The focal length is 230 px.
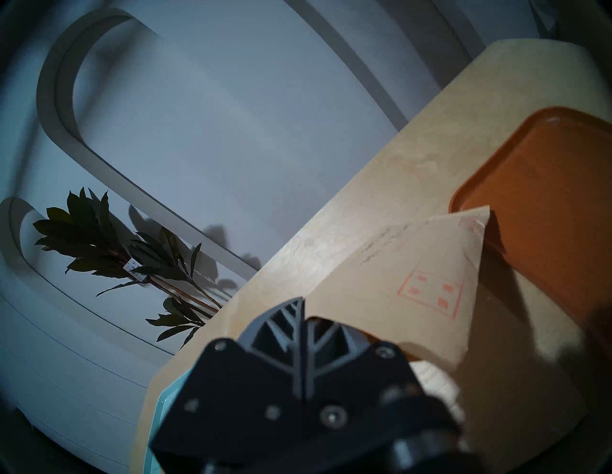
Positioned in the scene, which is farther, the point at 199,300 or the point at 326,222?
the point at 199,300

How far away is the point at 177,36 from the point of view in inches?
35.53

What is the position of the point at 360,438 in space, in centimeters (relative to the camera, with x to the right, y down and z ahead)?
(1.3, 4.6, 4.7)

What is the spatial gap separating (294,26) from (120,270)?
152.2cm

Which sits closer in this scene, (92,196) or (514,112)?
(514,112)

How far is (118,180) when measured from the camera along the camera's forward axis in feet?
4.09

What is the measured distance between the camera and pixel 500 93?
0.811 feet

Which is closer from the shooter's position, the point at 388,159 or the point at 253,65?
the point at 388,159

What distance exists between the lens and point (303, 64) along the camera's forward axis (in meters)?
1.06

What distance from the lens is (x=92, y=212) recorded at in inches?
42.00

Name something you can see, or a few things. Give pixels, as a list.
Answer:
- paler envelope [413,264]
- orange-brown tray [545,198]

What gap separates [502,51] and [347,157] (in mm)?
1036

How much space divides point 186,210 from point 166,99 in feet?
2.19

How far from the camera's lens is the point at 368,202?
334 mm

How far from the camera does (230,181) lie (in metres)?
1.43

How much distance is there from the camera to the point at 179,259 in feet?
4.53

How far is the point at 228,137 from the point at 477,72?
1267 mm

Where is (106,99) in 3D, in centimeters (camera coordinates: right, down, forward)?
(-114.0, -79.1, 110.0)
